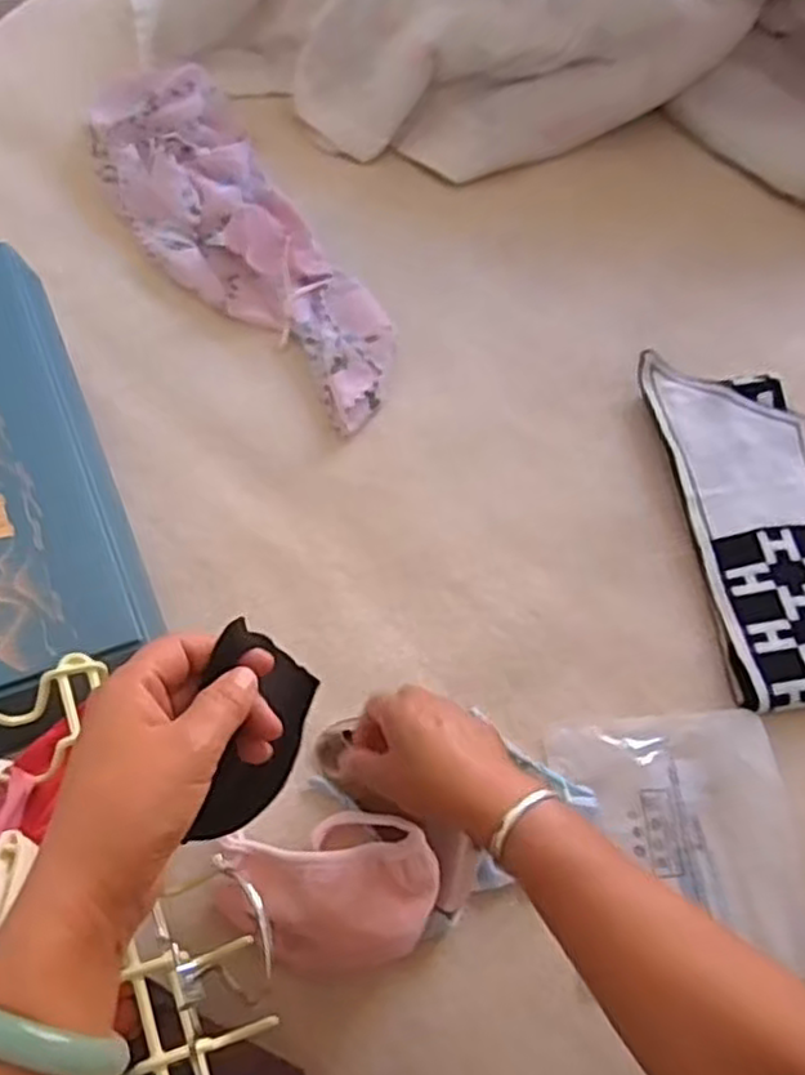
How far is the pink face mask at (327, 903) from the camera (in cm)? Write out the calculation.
Opposite edges: (213, 893), (440, 893)
True size ≈ 14.0 cm
Size in pixels = 440 − 213 = 227 px
Focal length ≈ 860 px
Depth = focal length × true size ÷ size in pixels = 860 × 14.0 ÷ 227 = 53.0 cm
